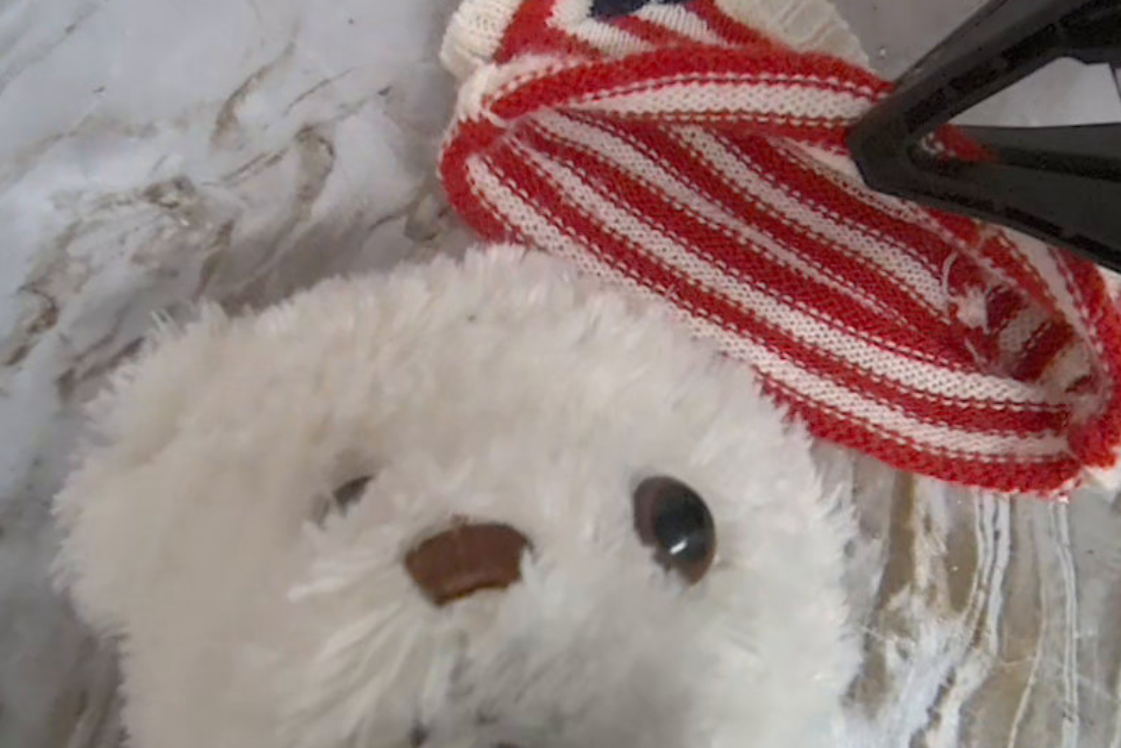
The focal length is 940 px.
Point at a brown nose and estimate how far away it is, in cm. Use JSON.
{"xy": [464, 561], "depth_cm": 13.2}
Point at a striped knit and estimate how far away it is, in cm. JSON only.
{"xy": [670, 84], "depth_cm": 21.0}
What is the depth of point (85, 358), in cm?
21.4
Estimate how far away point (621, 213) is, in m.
0.221
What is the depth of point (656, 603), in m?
0.136
